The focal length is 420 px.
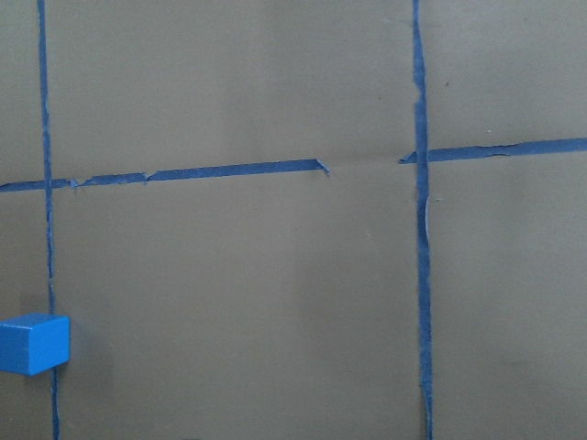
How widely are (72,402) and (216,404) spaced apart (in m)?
0.175

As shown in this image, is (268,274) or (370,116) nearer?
(370,116)

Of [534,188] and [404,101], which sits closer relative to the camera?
[534,188]

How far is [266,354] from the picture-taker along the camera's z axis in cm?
39.8

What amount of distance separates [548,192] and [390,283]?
0.142 meters

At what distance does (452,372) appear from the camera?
352 millimetres

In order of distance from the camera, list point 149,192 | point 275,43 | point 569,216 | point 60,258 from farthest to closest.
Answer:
1. point 60,258
2. point 149,192
3. point 275,43
4. point 569,216

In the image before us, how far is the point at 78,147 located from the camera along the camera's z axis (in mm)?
456

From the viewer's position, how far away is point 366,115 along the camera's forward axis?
36.9 cm

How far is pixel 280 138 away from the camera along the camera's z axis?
0.391 m

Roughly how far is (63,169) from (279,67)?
0.262 meters

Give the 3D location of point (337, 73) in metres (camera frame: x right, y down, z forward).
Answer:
(0.038, -0.128, 0.375)

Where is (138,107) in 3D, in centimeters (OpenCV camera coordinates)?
(-16.0, -11.4, 43.4)

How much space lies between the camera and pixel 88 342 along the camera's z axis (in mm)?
455

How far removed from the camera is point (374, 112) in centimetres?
36.7

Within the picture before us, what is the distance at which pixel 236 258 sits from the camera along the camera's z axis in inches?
15.97

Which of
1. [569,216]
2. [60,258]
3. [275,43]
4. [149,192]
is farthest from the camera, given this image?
[60,258]

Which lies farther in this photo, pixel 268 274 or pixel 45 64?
pixel 45 64

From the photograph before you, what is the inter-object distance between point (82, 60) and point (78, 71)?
1.1cm

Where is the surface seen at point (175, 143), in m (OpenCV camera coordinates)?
(-0.118, -0.075, 0.422)

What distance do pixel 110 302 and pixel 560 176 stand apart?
434mm

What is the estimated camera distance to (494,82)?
340 mm

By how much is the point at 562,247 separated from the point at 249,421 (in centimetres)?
31.3
